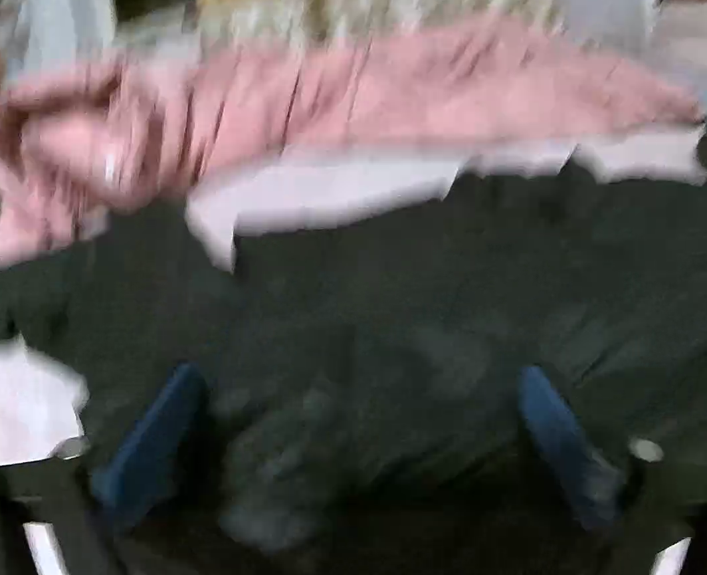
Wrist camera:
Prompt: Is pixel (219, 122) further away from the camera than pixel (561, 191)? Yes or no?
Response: yes

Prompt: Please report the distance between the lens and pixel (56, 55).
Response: 43.2 inches

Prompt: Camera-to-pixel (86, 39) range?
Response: 44.9 inches

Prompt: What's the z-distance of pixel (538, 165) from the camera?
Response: 19.3 inches

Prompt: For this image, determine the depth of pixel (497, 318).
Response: 9.1 inches

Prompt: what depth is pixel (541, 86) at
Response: 22.8 inches

